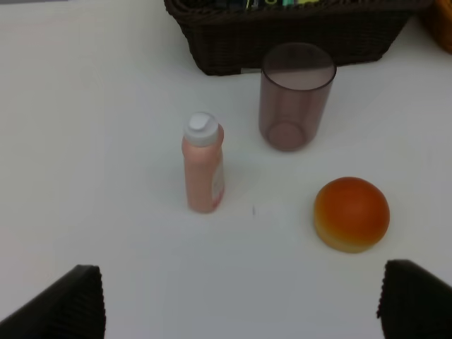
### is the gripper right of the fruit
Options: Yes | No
No

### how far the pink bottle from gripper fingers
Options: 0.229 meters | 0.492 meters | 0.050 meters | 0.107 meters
0.229 meters

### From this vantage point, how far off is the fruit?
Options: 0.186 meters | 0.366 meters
0.366 meters

